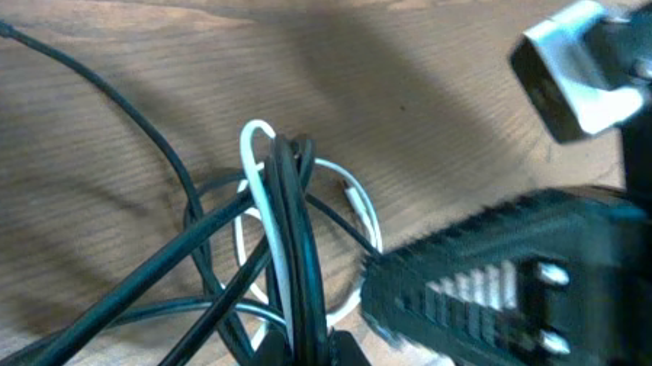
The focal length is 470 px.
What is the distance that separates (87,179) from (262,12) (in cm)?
15.7

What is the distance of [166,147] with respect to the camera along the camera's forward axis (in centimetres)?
23.3

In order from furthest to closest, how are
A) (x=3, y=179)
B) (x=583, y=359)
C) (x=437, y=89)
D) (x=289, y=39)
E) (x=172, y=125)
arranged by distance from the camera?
(x=437, y=89) → (x=289, y=39) → (x=172, y=125) → (x=3, y=179) → (x=583, y=359)

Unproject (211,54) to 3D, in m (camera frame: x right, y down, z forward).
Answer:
(-0.066, -0.073, 0.268)

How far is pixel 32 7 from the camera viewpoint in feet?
0.70

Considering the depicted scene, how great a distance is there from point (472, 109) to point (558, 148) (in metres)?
0.15

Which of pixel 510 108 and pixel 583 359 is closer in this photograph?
pixel 583 359

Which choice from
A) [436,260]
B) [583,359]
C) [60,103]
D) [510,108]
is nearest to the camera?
[583,359]

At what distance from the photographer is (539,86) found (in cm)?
16.3

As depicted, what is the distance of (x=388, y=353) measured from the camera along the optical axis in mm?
288

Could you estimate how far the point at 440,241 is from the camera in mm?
162

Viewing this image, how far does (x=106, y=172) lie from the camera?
213 mm

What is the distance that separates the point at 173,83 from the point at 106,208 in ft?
0.25

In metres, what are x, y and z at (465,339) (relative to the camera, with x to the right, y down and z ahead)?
(0.045, 0.051, 0.153)

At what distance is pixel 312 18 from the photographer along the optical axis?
12.99 inches

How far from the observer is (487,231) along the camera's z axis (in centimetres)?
14.9

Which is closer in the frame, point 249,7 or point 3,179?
point 3,179

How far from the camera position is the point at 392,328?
0.16 metres

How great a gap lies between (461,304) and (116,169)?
0.16 m

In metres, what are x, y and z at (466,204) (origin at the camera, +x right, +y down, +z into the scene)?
(0.113, 0.017, 0.382)

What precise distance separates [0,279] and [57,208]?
0.04 m

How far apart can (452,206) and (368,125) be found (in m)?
0.10
